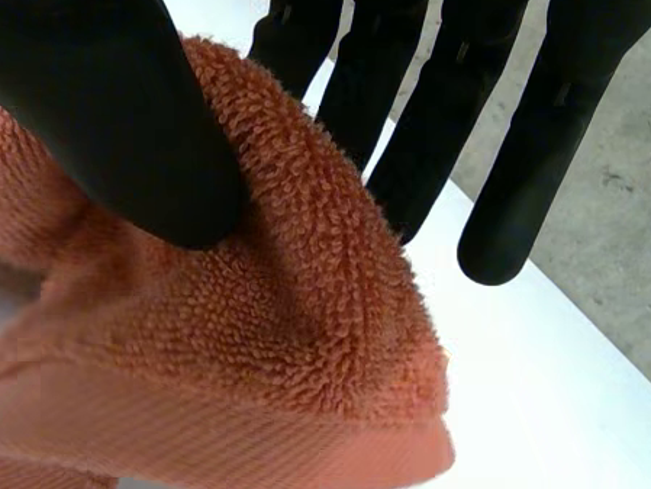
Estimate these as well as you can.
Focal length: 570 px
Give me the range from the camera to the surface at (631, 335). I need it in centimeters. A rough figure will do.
55

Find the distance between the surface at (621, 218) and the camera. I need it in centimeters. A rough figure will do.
53

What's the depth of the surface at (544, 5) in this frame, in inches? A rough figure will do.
20

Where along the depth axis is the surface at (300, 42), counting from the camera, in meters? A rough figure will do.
0.15

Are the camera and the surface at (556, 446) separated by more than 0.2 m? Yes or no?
yes

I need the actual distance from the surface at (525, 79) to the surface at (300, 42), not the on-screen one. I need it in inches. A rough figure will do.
17

